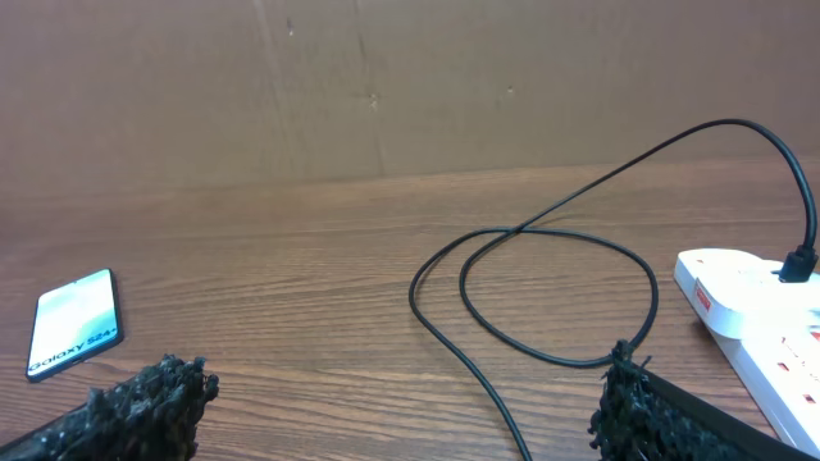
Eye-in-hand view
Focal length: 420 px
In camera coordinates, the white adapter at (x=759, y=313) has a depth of 258 millimetres.
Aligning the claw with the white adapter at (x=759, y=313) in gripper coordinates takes 220 millimetres to the right and 84 millimetres down.
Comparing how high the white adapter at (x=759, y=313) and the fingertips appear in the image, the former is higher.
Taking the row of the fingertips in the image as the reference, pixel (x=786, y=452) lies below it.
